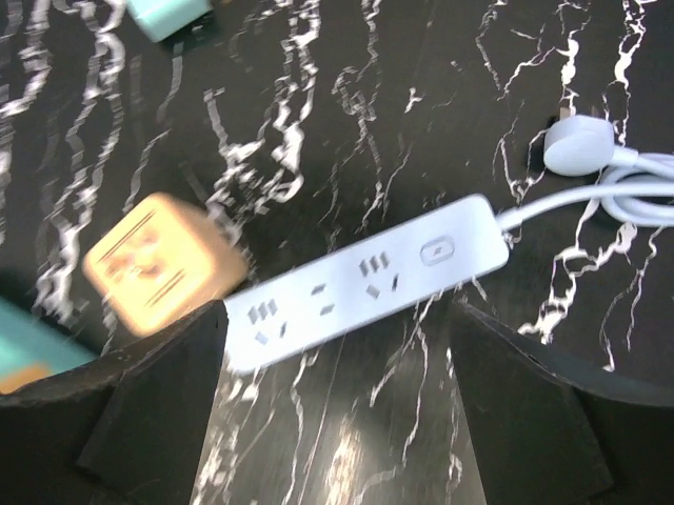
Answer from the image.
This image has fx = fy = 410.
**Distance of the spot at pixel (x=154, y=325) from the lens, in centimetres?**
20.8 centimetres

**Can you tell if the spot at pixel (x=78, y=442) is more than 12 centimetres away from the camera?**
no

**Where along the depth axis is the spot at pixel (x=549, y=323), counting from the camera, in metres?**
0.259 metres

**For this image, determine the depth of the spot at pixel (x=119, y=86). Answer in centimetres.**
27.5 centimetres

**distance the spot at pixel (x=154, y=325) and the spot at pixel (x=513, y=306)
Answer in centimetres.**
21.0 centimetres

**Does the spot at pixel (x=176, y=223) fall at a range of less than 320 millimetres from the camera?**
yes

